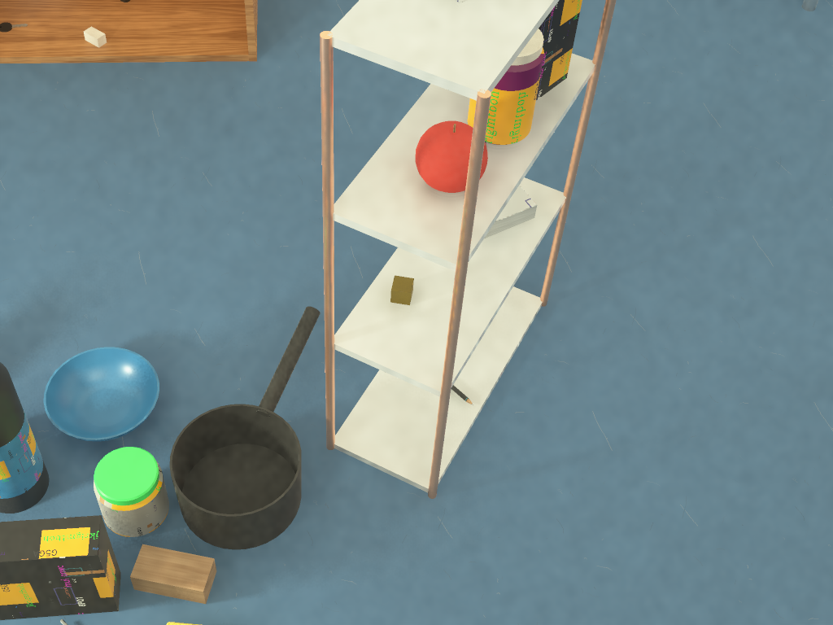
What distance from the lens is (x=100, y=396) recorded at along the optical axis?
1607mm

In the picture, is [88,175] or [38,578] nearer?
[38,578]

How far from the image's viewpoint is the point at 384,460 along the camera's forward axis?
61.34 inches

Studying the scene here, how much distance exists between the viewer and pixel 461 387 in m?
1.64

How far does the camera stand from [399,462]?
1.56 m

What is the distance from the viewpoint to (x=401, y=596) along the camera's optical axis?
1443mm

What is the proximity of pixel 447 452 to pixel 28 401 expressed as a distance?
60.5 cm

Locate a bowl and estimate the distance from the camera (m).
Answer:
(102, 394), 1.610 m

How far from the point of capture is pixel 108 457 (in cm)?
143.9

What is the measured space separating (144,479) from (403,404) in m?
0.39

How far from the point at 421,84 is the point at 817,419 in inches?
36.79

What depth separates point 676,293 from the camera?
1.80 metres

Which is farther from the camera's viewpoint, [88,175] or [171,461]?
[88,175]

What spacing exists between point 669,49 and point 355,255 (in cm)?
83.0

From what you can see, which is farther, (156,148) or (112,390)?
(156,148)

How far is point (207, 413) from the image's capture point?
1491 mm

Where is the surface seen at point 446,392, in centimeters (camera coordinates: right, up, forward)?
(3.6, -9.6, 133.8)

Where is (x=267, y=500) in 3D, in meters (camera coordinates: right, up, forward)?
(-0.203, -0.256, 1.516)

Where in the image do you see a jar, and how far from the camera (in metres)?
(131, 491), 1.409 metres
